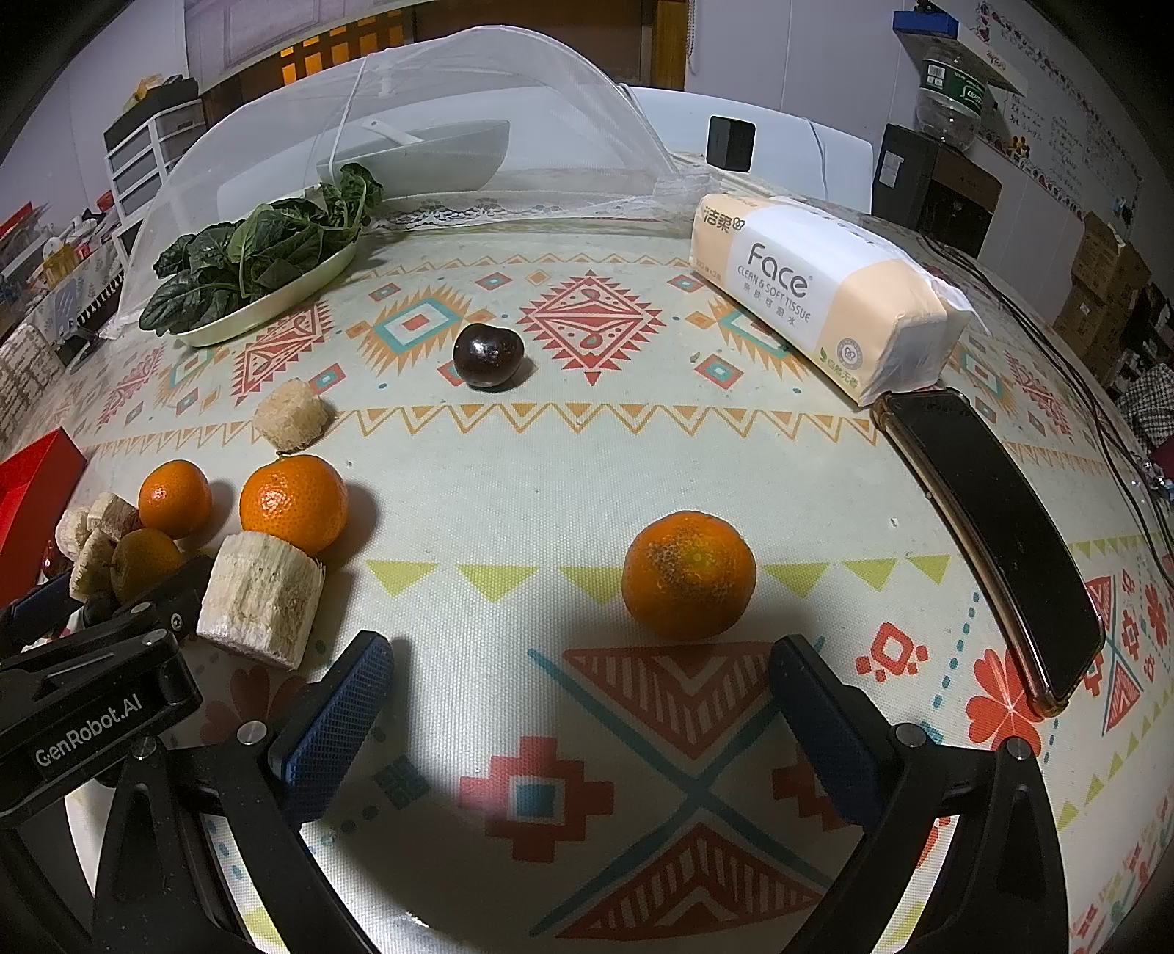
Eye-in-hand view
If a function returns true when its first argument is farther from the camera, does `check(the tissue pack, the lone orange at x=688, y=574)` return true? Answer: Yes.
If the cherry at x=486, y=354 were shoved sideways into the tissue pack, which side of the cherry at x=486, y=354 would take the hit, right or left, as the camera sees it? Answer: Right.
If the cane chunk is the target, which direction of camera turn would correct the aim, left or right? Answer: Left.
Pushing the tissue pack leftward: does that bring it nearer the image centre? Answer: Yes.
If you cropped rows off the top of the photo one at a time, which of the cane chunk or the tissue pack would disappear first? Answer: The tissue pack.
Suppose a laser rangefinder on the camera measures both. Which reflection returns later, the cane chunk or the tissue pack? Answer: The tissue pack.
